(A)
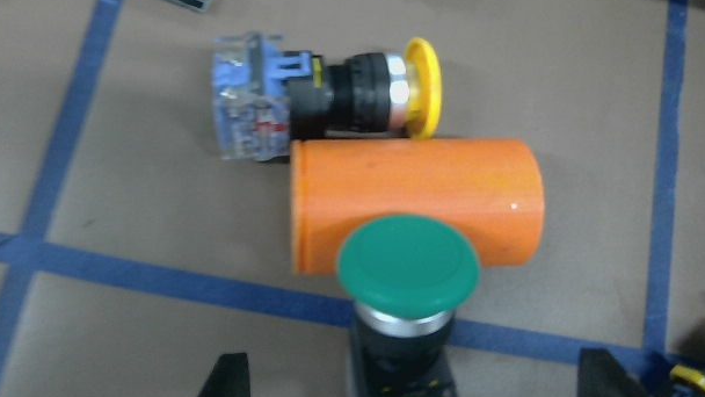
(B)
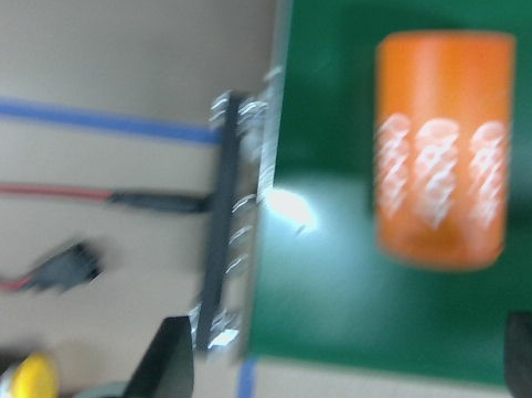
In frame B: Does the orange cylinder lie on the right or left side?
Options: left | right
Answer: right
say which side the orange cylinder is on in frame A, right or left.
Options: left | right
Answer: right
